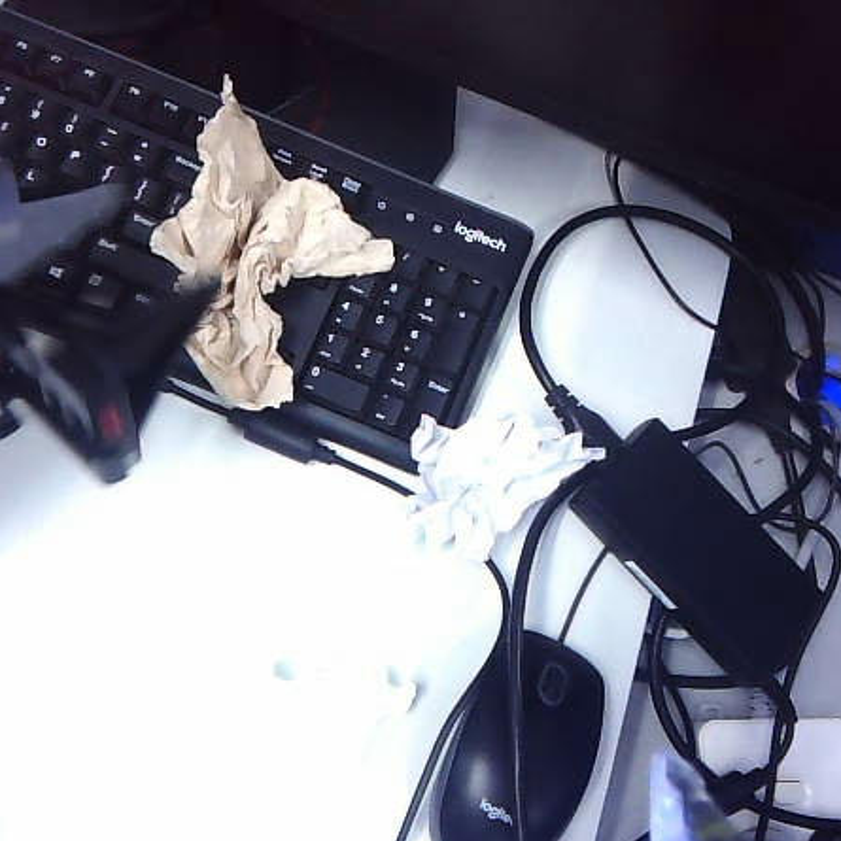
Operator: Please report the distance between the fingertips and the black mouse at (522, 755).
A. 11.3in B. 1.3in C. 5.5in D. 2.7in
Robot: A
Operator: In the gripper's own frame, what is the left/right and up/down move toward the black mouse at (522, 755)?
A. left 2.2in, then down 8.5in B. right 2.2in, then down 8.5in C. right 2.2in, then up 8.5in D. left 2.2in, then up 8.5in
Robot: B
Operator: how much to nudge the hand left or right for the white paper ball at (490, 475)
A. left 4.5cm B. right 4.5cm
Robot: B
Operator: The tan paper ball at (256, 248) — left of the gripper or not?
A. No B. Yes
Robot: B
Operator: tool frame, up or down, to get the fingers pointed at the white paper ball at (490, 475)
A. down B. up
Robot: A
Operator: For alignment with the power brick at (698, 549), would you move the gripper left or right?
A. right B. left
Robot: A
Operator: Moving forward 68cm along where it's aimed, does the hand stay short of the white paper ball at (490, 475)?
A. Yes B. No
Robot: B
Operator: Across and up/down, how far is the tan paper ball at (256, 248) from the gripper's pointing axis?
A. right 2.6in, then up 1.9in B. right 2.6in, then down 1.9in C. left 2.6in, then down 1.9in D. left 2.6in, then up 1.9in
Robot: C
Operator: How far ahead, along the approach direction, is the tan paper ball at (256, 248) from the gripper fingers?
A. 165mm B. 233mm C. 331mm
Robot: C
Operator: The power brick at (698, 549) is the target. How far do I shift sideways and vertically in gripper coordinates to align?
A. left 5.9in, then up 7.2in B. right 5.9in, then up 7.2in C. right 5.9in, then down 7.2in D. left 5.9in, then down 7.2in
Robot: C
